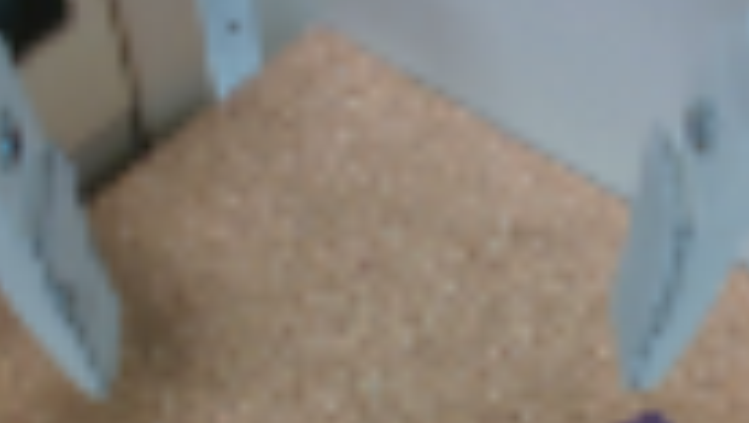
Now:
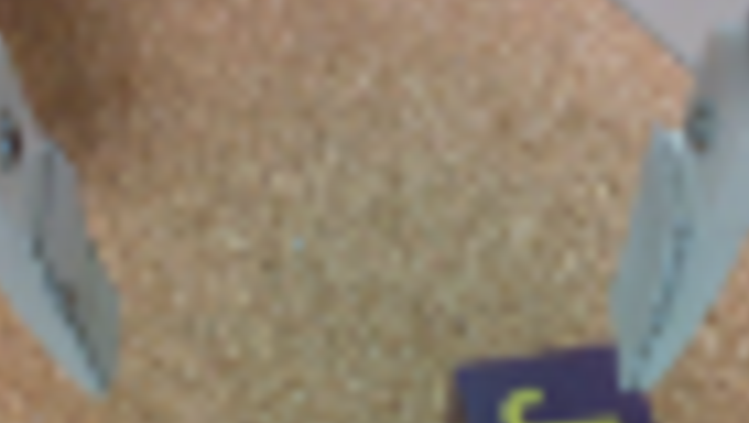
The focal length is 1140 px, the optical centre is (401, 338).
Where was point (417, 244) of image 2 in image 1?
[456, 363]
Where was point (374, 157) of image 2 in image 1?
[394, 305]
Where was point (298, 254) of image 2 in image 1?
[378, 397]
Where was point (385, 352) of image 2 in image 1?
out of view
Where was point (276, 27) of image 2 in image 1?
[272, 219]
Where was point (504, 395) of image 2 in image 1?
out of view
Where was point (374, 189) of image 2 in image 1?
[407, 330]
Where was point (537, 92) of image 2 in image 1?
[485, 220]
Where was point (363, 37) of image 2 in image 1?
[341, 210]
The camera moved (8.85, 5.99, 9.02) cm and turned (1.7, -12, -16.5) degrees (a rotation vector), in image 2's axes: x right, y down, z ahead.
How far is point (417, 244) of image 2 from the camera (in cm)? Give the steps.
In image 1: (456, 363)
Lens distortion: small
Corrected for the turn = (456, 363) rotated by (-1.7, 12, 16.5) degrees = (683, 448)
Shift in x = 683 − 417 = 266 px
Pixels from centre = 683 − 401 = 282 px
Depth = (focal length × move right − pixels from centre × move ahead) / shift = (1140 × 8.85 − 282 × 9.02) / 266 = (10089 − 2543.64) / 266 = 7545.36 / 266 = 28.4 cm
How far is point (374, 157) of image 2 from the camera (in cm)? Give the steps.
In image 1: (394, 305)
Lens distortion: small
Corrected for the turn = (394, 305) rotated by (-1.7, 12, 16.5) degrees = (638, 372)
Shift in x = 638 − 374 = 264 px
Pixels from centre = 638 − 401 = 237 px
Depth = (focal length × move right − pixels from centre × move ahead) / shift = (1140 × 8.85 − 237 × 9.02) / 264 = (10089 − 2137.74) / 264 = 7951.26 / 264 = 30.1 cm
